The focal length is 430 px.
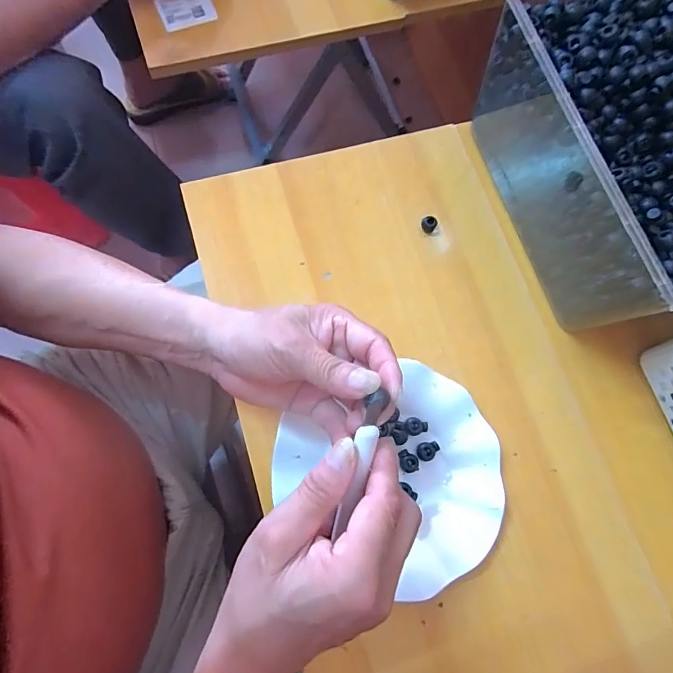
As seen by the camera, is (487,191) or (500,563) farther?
(487,191)

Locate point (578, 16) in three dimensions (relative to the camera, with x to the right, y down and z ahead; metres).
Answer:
(0.201, -0.267, 0.358)

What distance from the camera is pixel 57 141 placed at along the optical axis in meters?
0.45

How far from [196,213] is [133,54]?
0.71m

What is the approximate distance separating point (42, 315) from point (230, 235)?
0.17m

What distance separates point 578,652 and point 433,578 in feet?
0.45

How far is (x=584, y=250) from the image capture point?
34.9cm

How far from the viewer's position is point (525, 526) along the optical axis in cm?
36.9

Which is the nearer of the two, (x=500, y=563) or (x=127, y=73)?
(x=500, y=563)

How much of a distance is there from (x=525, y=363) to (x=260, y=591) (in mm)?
307

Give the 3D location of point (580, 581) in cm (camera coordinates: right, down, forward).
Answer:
(20.1, 20.3, 35.5)

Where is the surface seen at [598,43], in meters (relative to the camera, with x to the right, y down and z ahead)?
(0.210, -0.235, 0.345)

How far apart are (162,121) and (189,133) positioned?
0.217ft

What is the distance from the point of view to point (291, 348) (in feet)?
0.86

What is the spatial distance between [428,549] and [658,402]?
0.842ft

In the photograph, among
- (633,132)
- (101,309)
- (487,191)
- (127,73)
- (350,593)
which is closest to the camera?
(350,593)

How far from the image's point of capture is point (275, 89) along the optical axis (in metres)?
1.05

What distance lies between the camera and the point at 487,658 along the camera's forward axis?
1.123ft

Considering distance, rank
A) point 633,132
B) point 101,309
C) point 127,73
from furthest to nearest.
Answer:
point 127,73 > point 633,132 > point 101,309

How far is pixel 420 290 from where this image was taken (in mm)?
423

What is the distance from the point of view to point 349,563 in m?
0.21

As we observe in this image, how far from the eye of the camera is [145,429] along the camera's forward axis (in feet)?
1.43

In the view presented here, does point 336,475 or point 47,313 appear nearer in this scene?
point 336,475
